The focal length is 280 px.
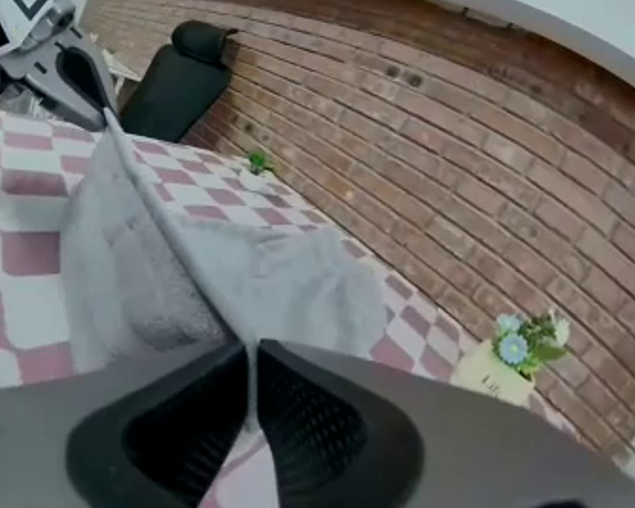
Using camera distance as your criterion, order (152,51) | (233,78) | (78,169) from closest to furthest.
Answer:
(78,169)
(233,78)
(152,51)

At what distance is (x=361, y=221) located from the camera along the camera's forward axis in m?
0.784

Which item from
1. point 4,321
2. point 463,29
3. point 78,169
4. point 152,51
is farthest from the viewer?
point 152,51

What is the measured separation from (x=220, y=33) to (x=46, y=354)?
3.723 ft

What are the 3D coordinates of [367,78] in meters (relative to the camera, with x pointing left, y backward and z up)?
(-0.160, -0.721, 0.489)

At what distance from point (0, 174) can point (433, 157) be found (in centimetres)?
84.1

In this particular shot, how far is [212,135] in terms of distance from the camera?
3.357 ft

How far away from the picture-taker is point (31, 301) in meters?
0.160

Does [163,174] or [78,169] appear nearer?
[78,169]

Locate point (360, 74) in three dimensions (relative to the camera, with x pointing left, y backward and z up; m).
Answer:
(-0.141, -0.729, 0.508)

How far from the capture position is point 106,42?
158.6 centimetres

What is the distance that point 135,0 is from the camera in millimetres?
1331

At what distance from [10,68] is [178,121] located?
85.9 cm

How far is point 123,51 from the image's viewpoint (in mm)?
1413

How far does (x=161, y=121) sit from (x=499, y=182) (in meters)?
1.094

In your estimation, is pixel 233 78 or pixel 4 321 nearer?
pixel 4 321

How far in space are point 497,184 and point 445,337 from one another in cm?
36.0

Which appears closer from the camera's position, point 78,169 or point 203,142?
point 78,169

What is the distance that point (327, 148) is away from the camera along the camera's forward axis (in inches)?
31.73

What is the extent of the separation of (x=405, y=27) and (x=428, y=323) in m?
0.759

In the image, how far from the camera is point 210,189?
1.753 ft

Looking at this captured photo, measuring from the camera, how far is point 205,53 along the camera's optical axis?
33.73 inches

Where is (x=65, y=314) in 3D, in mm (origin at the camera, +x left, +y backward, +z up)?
(196, -175, -58)
